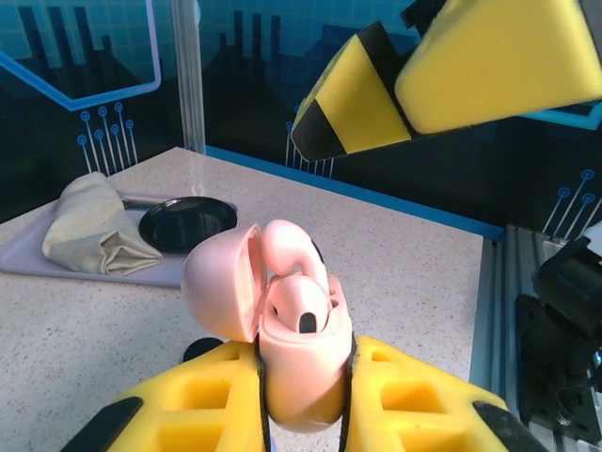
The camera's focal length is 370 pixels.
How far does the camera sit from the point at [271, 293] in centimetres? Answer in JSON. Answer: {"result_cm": 8.3}
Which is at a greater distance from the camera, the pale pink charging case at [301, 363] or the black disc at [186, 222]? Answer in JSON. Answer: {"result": "black disc"}
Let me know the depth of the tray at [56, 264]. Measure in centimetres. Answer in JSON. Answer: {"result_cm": 49.4}
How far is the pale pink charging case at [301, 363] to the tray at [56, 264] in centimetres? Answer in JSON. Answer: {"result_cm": 53.8}
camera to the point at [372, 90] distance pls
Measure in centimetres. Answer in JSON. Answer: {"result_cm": 17.4}
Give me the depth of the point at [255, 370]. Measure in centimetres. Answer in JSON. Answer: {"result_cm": 7.4}
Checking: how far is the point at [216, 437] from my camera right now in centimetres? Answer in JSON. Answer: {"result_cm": 5.8}
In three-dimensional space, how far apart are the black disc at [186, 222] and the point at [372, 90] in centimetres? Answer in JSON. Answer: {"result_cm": 47.4}
